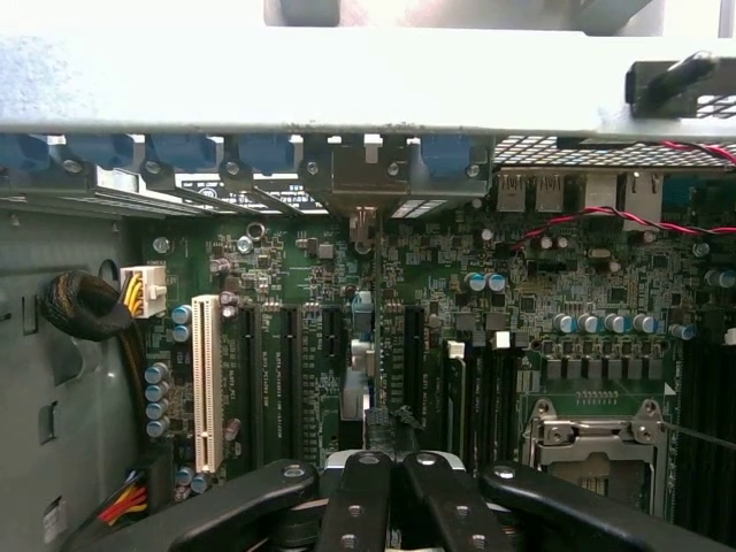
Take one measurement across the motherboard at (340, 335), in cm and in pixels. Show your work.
Actual size ~ 27.6 cm
Edge pixels: (148, 328), (687, 350)
Size in the image = sqrt((687 - 148)**2 + (350 - 328)**2) = 539 px
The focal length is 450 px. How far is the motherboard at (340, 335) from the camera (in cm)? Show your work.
Distance = focal length * actual size / size in the image = 450 * 27.6 / 539 = 23.0 cm
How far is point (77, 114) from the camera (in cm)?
7.5
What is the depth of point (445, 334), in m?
0.229
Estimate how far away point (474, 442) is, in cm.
23.1
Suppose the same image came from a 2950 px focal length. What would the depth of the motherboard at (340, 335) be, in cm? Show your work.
Distance = focal length * actual size / size in the image = 2950 * 27.6 / 539 = 151.1 cm
